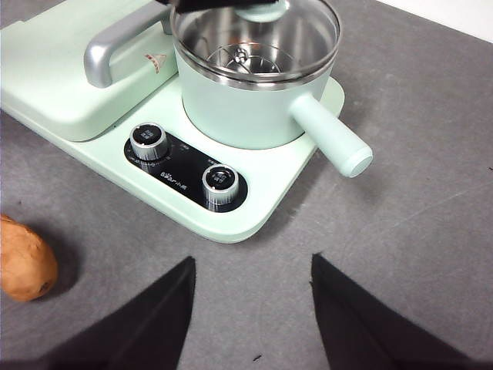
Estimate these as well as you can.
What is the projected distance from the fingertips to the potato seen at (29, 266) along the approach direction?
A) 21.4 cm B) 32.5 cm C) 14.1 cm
C) 14.1 cm
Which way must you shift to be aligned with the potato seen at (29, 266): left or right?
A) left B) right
A) left
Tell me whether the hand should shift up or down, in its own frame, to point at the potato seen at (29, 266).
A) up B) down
B) down
